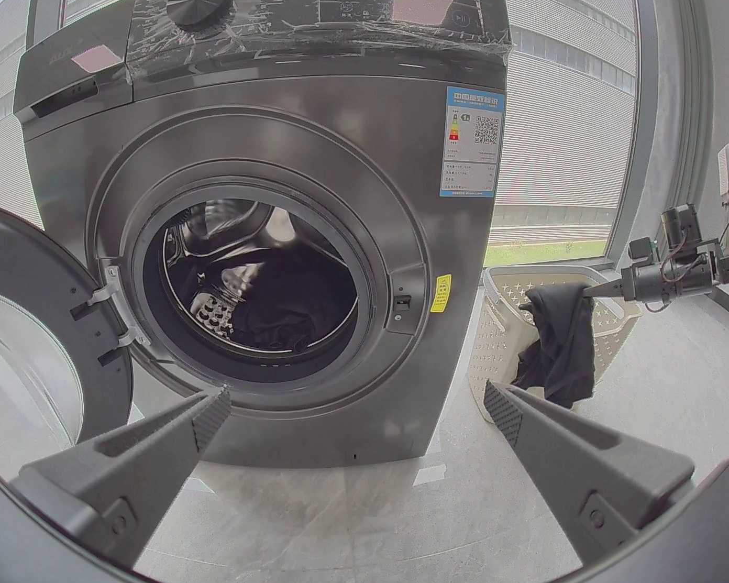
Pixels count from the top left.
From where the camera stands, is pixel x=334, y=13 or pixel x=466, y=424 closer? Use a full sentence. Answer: Of pixel x=334, y=13 and pixel x=466, y=424, the camera is closer to pixel x=334, y=13.
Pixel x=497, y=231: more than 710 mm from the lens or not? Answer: yep
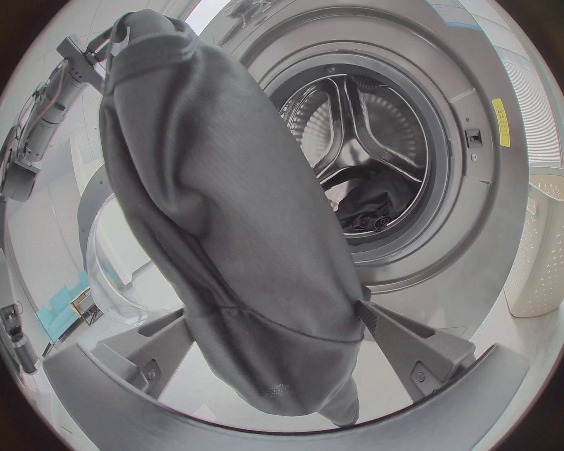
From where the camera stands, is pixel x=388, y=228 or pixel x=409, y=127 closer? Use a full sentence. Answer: Of pixel x=388, y=228 and pixel x=409, y=127, the camera is closer to pixel x=388, y=228.
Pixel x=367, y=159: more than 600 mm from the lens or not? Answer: nope
